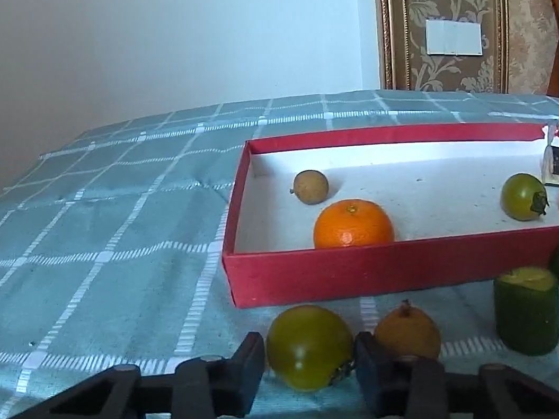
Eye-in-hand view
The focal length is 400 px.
Question: Suppose someone stood far beyond both objects, looking straight back toward the camera. Which would be nearer to them, the green tomato at pixel (308, 341) or the small brown fruit at pixel (311, 186)? Return JSON.
Answer: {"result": "the small brown fruit"}

Question: Ranking the objects by how close they appear to the image's bottom edge, closest first, does the small brown fruit at pixel (311, 186) rank above the green tomato at pixel (308, 341)? Return JSON.
Answer: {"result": "no"}

